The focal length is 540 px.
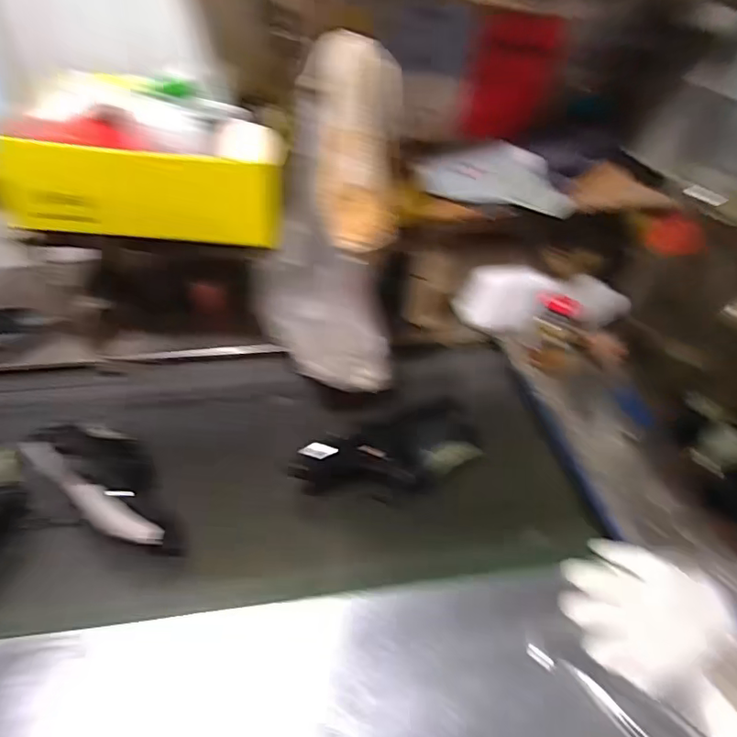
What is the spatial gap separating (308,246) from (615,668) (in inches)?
23.79

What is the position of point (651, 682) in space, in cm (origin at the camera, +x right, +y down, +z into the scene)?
(28.4, 31.5, 53.9)

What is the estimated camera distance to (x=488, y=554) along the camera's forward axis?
82.6 centimetres

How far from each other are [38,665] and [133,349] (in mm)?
631

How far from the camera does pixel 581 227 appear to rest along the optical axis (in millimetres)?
1005

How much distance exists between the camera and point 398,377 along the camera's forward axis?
2.919 feet

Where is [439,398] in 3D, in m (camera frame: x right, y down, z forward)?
(0.117, 0.049, 0.888)

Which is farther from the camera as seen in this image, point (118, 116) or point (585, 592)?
point (118, 116)

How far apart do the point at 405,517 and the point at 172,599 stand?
1.146 feet

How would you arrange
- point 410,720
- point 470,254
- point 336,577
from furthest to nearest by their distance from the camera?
point 470,254 → point 336,577 → point 410,720

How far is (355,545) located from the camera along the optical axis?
82.1 cm

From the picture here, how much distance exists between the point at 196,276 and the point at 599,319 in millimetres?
786

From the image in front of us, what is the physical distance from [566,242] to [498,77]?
31.9 cm

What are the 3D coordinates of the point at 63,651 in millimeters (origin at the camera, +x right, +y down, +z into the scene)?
(-299, 278, 528)

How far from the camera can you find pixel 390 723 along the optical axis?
52.1cm

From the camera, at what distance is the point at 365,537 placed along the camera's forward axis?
0.826m

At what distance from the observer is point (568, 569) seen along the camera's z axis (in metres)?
0.632

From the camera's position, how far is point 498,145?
2.826ft

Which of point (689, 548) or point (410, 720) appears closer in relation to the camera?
point (410, 720)

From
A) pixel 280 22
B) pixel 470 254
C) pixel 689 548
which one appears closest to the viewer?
pixel 280 22

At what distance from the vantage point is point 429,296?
40.25 inches

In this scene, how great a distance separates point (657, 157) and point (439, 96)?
36.7cm
